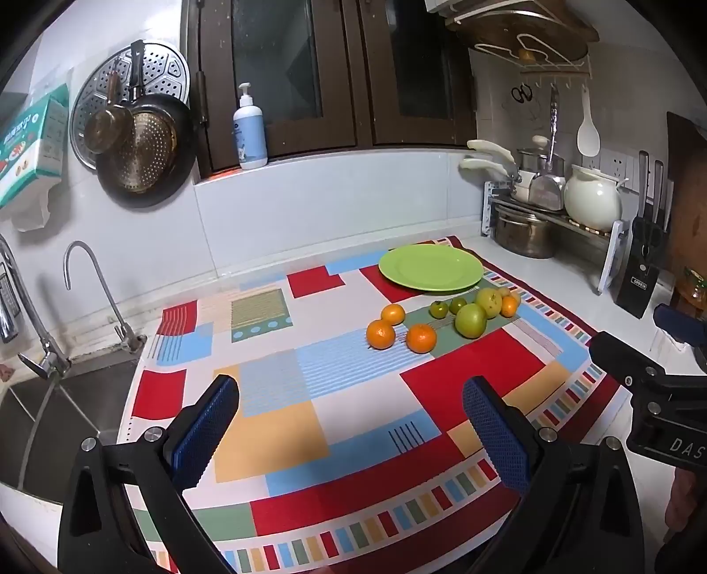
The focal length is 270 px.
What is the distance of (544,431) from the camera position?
0.202ft

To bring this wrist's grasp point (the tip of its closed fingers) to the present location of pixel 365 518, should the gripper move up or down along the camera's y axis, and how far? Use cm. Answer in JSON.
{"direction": "down", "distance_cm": 15.7}

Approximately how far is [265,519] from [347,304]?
0.364m

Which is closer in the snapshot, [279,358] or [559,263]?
[279,358]

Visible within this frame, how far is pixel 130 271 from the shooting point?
448mm

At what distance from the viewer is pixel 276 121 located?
1.615 ft

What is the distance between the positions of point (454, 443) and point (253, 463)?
0.685 feet

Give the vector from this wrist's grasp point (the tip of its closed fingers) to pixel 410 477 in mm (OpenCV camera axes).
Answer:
(57, 133, 81)

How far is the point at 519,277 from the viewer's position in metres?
0.509

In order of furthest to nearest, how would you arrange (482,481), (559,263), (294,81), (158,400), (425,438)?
1. (559,263)
2. (294,81)
3. (158,400)
4. (425,438)
5. (482,481)

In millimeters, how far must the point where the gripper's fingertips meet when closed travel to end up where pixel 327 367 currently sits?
231

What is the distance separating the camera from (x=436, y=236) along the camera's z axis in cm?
67.4

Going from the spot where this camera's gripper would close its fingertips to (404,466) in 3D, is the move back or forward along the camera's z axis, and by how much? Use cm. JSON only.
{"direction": "forward", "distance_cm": 9.3}

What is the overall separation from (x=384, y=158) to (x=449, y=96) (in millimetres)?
338

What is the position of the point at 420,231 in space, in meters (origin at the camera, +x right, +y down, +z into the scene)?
(0.176, -0.172, 0.655)

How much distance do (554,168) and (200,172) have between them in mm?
830

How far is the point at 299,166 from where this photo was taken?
1.627 ft

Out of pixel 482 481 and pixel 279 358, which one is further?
pixel 279 358

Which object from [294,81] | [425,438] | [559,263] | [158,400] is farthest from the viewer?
[559,263]

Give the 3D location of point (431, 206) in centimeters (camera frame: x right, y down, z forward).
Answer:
(20.8, -23.8, 64.9)

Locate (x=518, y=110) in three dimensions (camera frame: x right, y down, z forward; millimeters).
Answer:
(479, -537, 517)

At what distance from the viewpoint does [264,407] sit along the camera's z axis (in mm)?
299

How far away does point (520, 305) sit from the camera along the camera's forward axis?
420 millimetres

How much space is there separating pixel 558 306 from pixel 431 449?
1.248 feet

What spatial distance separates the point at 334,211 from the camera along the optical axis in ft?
1.873

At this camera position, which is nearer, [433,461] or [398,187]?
[433,461]

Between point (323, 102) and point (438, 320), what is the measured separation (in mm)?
527
